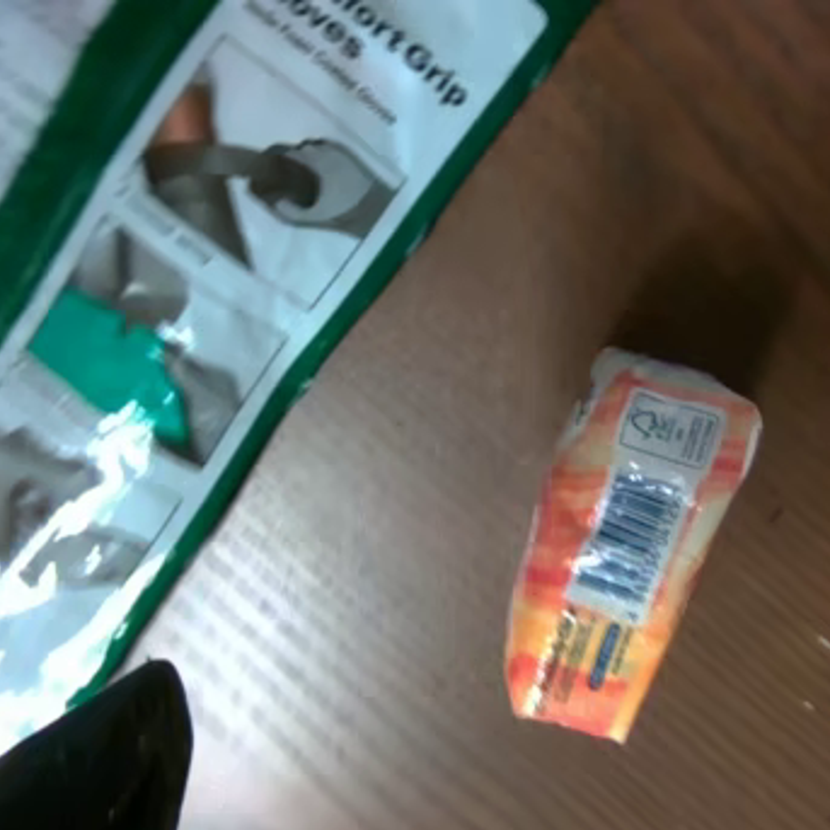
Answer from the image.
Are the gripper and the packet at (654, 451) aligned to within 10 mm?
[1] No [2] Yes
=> [1] No
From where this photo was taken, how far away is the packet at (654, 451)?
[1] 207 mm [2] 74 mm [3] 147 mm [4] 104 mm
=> [3] 147 mm
